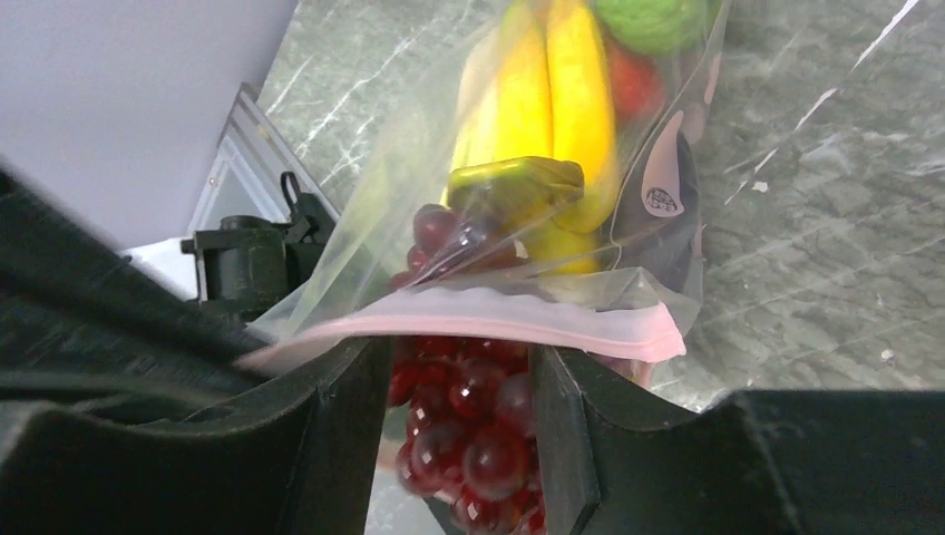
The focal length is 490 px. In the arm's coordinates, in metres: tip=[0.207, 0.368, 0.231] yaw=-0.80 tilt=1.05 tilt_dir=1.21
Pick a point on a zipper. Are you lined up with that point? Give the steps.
Zipper: at (479, 322)
Where the gripper would land if lowered straight down: (664, 302)
Gap right in the image ≈ 0.025 m (as if seen from straight overhead; perspective puts the point's pixel left of the landing spot)
Gap up in the image ≈ 0.003 m
Image right, in the arm's axes = (cos(yaw), sin(yaw)) = (cos(-0.80), sin(-0.80)) = (0.697, -0.717)
Image up, in the arm's axes = (-sin(yaw), cos(yaw)) = (0.717, 0.697)
Move = gap right × image right + gap up × image up = 0.025 × (0.697, -0.717) + 0.003 × (0.717, 0.697) = (0.020, -0.016) m
Target = tip + move = (0.207, 0.368) + (0.020, -0.016) = (0.227, 0.352) m
Length of the move = √(0.020² + (-0.016)²) = 0.026 m
Lined up (within 0.02 m)? 0.026 ≥ 0.02, so no
